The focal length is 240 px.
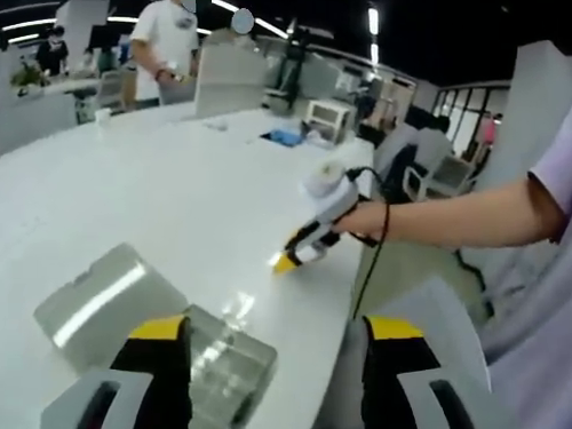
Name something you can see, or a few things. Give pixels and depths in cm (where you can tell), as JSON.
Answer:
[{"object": "white shirt", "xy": [167, 40], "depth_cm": 106.1}, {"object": "clear fixture", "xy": [227, 378]}]

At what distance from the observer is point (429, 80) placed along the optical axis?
4.529 metres

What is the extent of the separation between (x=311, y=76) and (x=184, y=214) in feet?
18.140

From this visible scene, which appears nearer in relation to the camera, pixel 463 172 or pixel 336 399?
pixel 336 399

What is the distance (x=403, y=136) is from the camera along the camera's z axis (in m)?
1.854

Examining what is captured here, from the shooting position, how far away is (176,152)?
2.276 feet

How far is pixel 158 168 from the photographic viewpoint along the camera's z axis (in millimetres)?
586

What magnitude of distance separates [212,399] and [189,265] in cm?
21.8

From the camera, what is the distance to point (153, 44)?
1.024 metres

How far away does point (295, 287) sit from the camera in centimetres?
38.3

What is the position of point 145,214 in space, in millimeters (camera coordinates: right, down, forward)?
(-278, 0, 427)

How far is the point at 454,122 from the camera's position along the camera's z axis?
4.196 meters

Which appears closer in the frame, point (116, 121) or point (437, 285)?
point (437, 285)

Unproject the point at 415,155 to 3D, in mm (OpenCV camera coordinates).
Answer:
(1335, -603, 2188)

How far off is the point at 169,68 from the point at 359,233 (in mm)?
1420

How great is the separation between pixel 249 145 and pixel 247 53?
0.723 meters

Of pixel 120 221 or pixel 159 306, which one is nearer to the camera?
pixel 159 306

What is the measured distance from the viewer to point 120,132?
0.748 m
